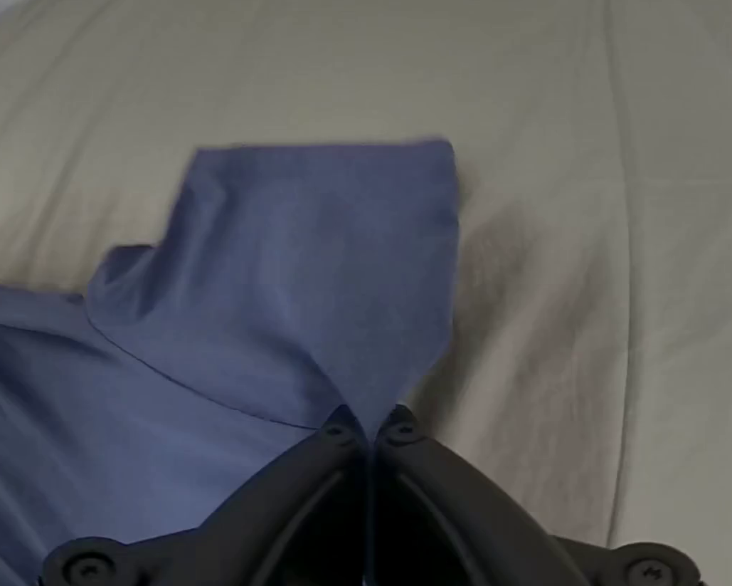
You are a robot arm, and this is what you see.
Quick one: depth of point (123, 493)? Spell it out.
=> seventeen centimetres
Which of the two, point (44, 399) or point (672, 67), is further from the camera?
=> point (672, 67)
please estimate depth for point (641, 223)
Spell it out.
=> twenty centimetres
What's the camera-distance offset of point (282, 105) beyond point (699, 309)? Spell it out.
=> nine centimetres
